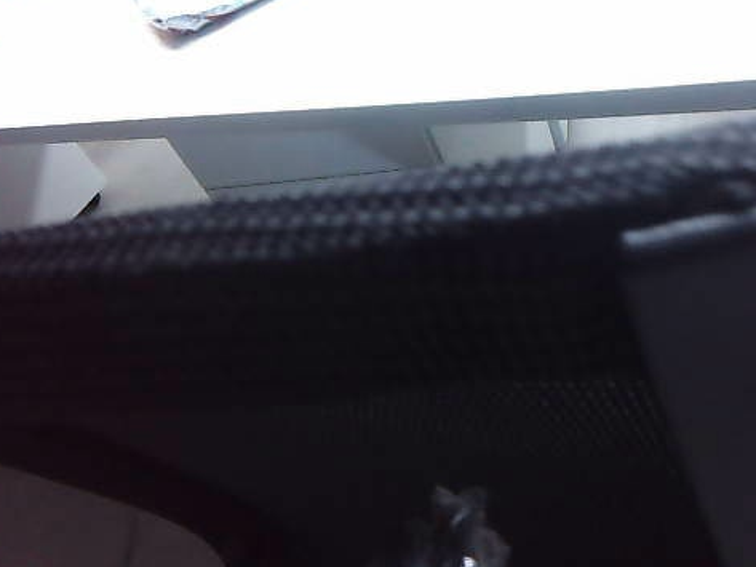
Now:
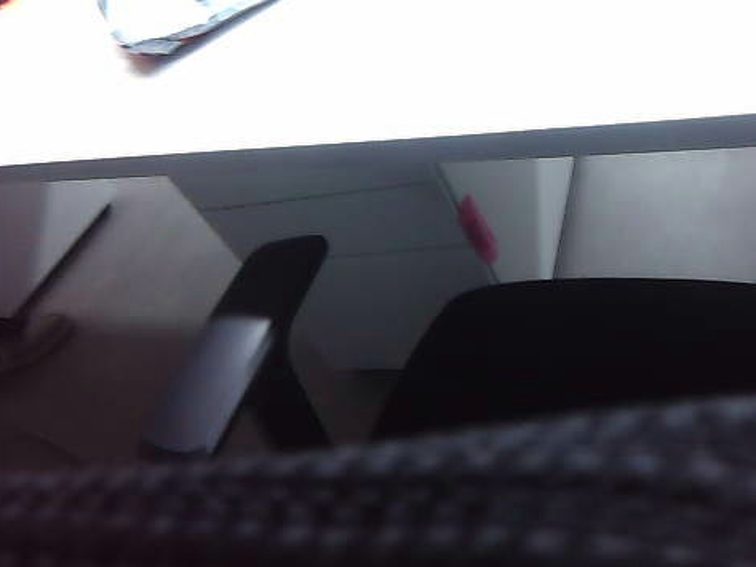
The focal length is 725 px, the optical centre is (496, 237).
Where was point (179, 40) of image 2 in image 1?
[207, 18]
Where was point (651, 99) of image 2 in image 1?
[644, 68]
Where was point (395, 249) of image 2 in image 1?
hidden
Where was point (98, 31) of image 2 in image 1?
[125, 8]
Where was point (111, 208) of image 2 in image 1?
[100, 198]
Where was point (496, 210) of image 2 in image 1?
hidden
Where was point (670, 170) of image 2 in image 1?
hidden
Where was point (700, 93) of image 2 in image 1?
[687, 63]
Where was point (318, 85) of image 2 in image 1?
[343, 57]
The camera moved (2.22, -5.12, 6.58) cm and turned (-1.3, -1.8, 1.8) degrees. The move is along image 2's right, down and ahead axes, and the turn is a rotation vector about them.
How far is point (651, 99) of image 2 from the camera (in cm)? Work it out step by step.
Match in image 1: (644, 68)
Lens distortion: small
Without the rotation = (644, 68) rotated by (1.3, 1.8, -1.8) degrees = (663, 44)
Disparity in y = 44 - 99 = -55 px
Pixels from centre = 44 - 237 = -193 px
Depth = (focal length * move down - pixels from centre * move ahead) / disparity = (725 * (-5.12) - (-193) * 6.58) / (-55) = (-3712 - (-1269.94)) / (-55) = -2442.06 / (-55) = 44.4 cm
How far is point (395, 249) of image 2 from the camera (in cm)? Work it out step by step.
Match in image 1: hidden, so can't triangulate
Depth by eye ≈ 110.4 cm
